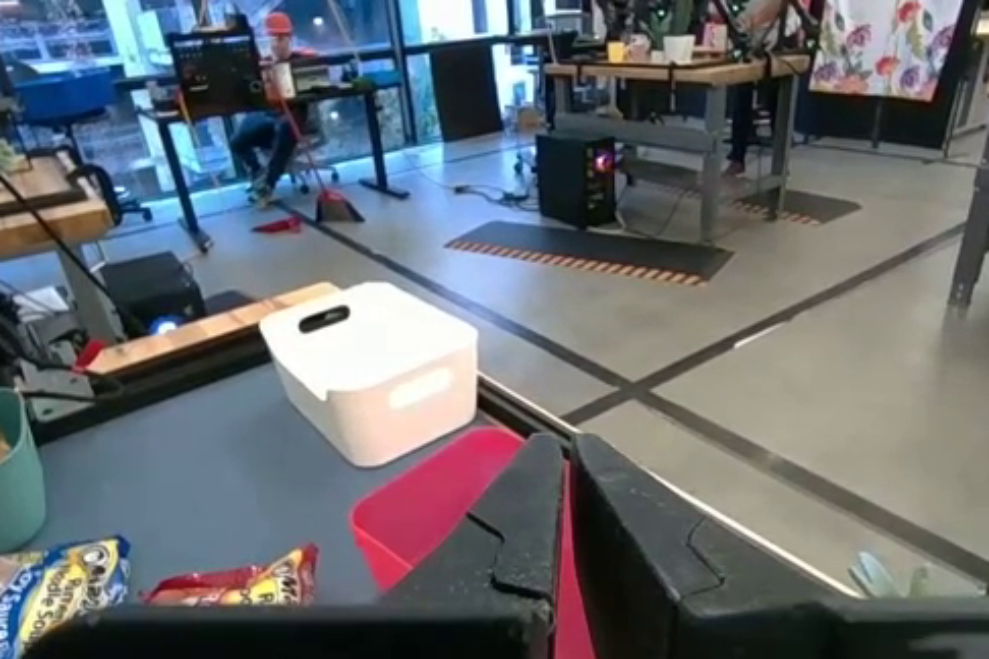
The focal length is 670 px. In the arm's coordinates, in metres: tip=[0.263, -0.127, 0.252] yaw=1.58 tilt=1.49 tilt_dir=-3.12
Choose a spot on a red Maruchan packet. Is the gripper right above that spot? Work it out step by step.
Red Maruchan packet: pixel (279, 582)
Where the gripper would land: below the image
Offset right in the image ≈ -0.170 m
Offset up in the image ≈ 0.212 m
Image right, in the arm's axes = (cos(yaw), sin(yaw)) = (cos(1.58), sin(1.58)) = (-0.009, 1.000)
Image up, in the arm's axes = (-sin(yaw), cos(yaw)) = (-1.000, -0.009)
Move = offset right × image right + offset up × image up = -0.170 × (-0.009, 1.000) + 0.212 × (-1.000, -0.009) = (-0.210, -0.172) m
Target = tip + move = (0.263, -0.127) + (-0.210, -0.172) = (0.053, -0.299) m
Distance to move = √((-0.210)² + (-0.172)²) = 0.271 m
Lined up (within 0.02 m)? 0.271 ≥ 0.02, so no
